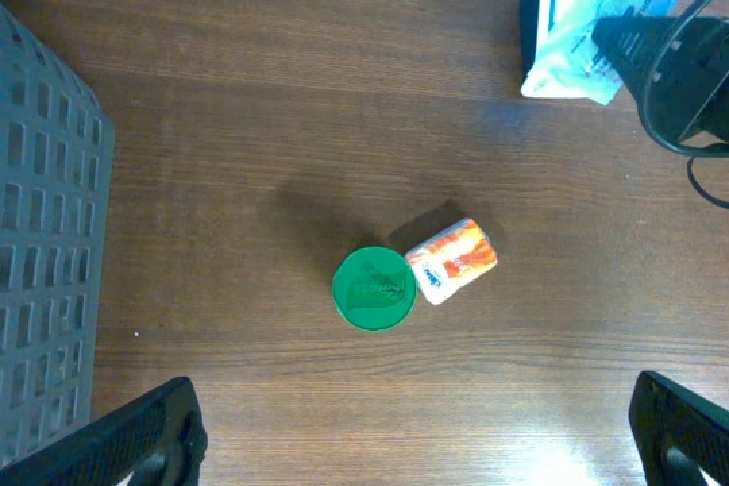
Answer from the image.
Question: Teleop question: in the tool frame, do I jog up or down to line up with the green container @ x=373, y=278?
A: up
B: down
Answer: B: down

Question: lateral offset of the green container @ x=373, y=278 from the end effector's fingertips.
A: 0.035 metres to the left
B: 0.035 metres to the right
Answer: A: 0.035 metres to the left

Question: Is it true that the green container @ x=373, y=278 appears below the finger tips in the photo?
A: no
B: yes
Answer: A: no

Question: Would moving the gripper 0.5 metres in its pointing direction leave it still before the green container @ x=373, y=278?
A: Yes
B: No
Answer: B: No

